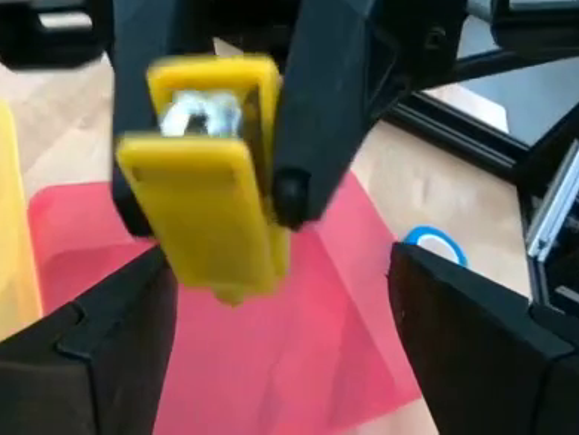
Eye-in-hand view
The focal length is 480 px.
How much is the width of the yellow stapler at pixel x=207, y=183?
1.9 centimeters

How long is the yellow stapler at pixel x=207, y=183 from one end to the other?
3.5 centimeters

Checking: how far is the yellow stapler at pixel x=207, y=183 from my camera right now?
5.9 centimeters

